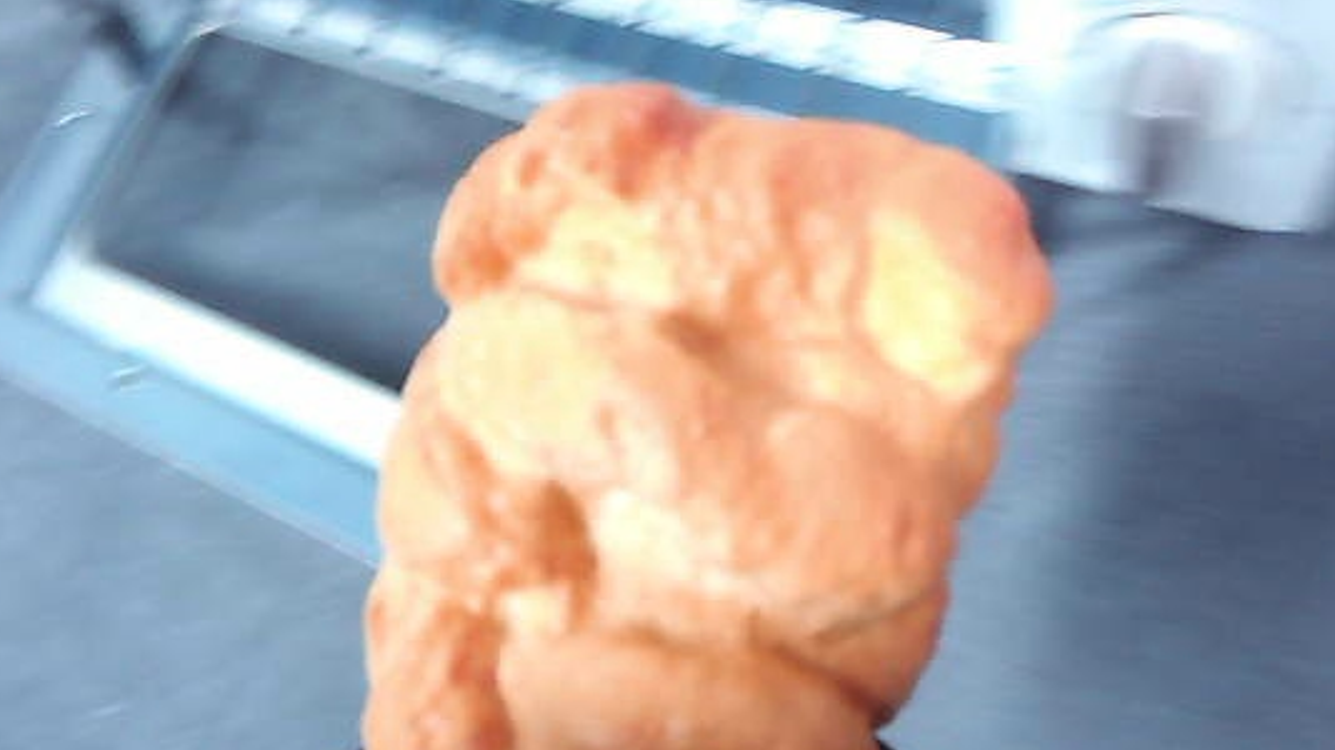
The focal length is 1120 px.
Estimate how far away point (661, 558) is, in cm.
8.2
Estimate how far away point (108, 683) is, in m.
0.353
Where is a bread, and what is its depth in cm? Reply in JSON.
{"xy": [701, 483], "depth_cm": 8.1}
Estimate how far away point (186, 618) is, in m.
0.351
